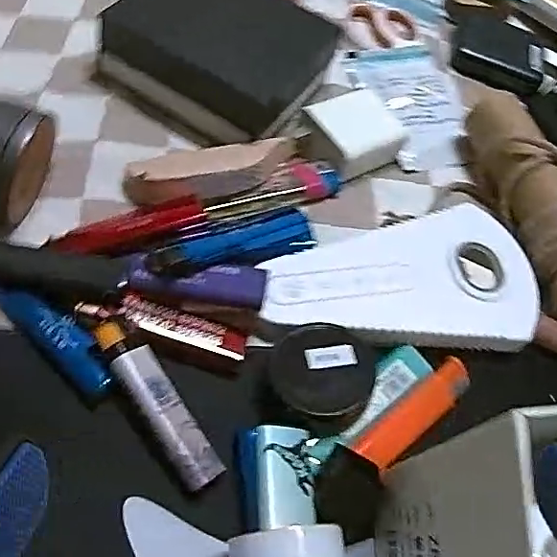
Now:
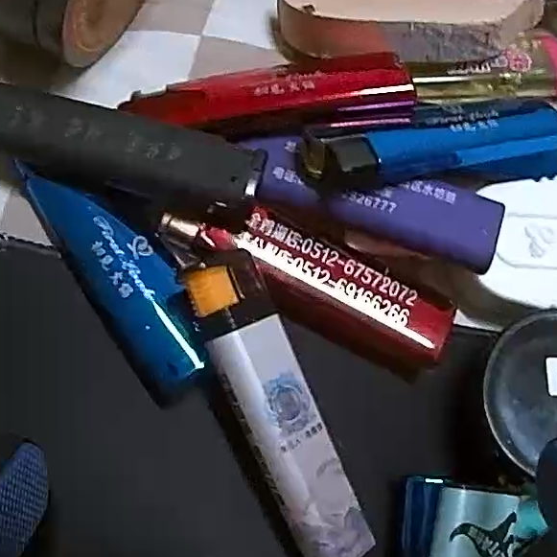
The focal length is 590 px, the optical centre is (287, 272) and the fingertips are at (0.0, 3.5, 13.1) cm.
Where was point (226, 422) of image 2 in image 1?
[126, 408]
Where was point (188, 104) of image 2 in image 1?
[81, 240]
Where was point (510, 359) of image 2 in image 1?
[285, 356]
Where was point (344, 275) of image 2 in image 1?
[181, 323]
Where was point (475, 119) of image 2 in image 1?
[247, 224]
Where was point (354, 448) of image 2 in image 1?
[206, 417]
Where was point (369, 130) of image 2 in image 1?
[185, 241]
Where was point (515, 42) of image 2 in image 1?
[275, 172]
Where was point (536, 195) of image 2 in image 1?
[290, 262]
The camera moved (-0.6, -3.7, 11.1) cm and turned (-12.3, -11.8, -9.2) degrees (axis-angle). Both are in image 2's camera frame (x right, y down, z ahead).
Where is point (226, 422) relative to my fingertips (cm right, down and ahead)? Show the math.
Match in image 1: (126, 408)
Lens distortion: small
Corrected for the turn = (126, 408) rotated by (12.3, 11.8, 9.2) degrees = (245, 260)
Parallax in y = 260 − 422 = -162 px
Pixels from centre = 260 − 272 = -12 px
Depth = (focal length × move down − pixels from centre × move ahead) / parallax = (590 × (-3.7) − (-12) × 11.1) / (-162) = (-2183 − (-133.2)) / (-162) = -2049.8 / (-162) = 12.7 cm
Right of the camera = (x − centre x) × depth / focal length = (226 − 287) × 12.7 / 590 = -1.3 cm
Down from the camera = (y − centre y) × depth / focal length = (422 − 272) × 12.7 / 590 = 3.2 cm
From the fingertips = (right, down, depth) − fingertips = (-1.3, 3.2, 12.7) − (0.0, 3.5, 13.1) = (-1.3, -0.3, -0.4) cm
If I closed now, would that point be between the fingertips? yes
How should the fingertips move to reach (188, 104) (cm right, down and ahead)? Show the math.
Match in image 1: (81, 240)
Lens distortion: too large to triangulate
Depth by eye ≈ 14.9 cm
Right of the camera ≈ -2.6 cm
Down from the camera ≈ -4.4 cm
From the fingertips = (right, down, depth) − fingertips = (-2.6, -4.4, 14.9) − (0.0, 3.5, 13.1) = (-2.6, -7.9, 1.8) cm
If I closed now, would that point be between the fingertips? no
